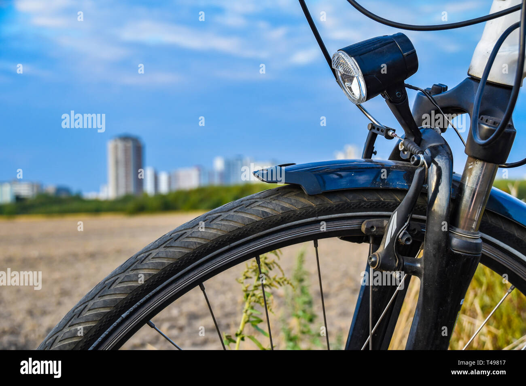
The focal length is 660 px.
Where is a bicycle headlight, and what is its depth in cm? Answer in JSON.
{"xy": [374, 66], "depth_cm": 52.1}
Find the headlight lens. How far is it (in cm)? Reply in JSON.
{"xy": [350, 77], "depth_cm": 53.6}
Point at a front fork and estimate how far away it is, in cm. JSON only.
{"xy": [437, 253], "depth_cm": 54.4}
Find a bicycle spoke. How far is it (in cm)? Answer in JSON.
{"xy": [321, 292], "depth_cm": 61.8}
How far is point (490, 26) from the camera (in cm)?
55.1
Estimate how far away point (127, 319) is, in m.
0.53
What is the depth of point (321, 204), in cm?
55.4
